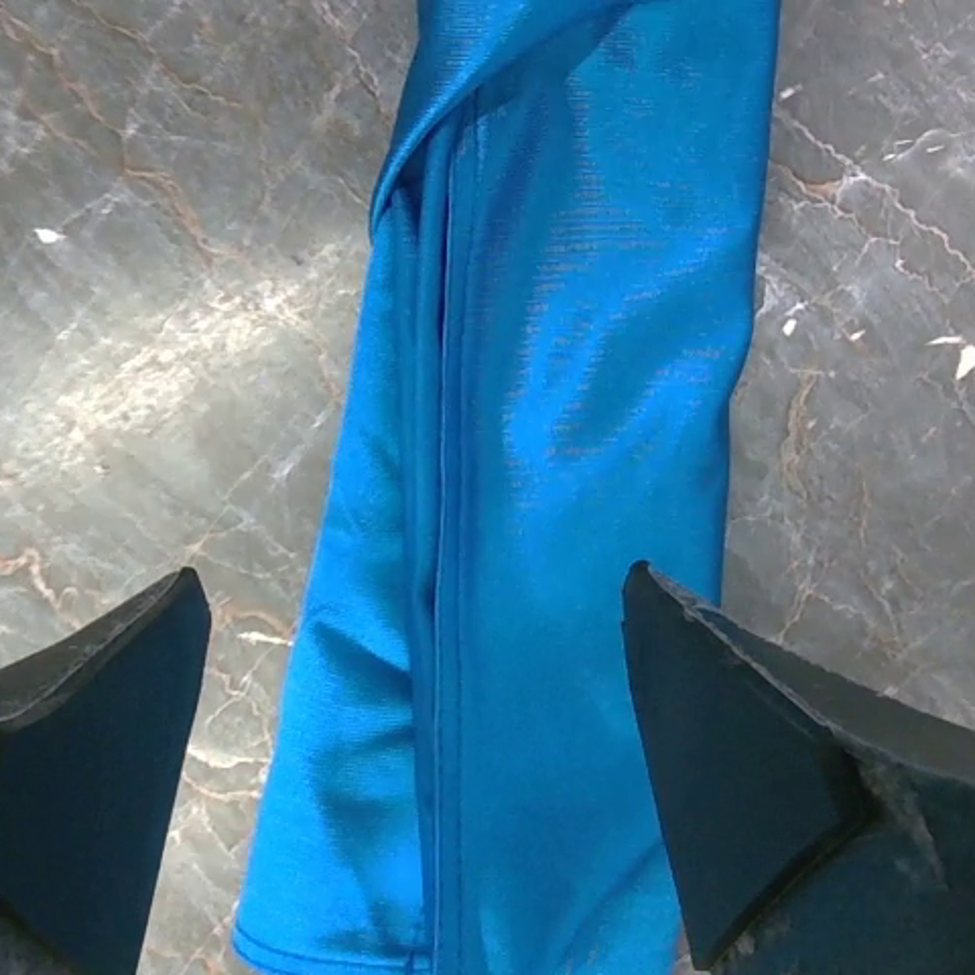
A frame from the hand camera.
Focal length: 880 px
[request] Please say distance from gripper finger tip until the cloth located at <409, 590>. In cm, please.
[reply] 5.8
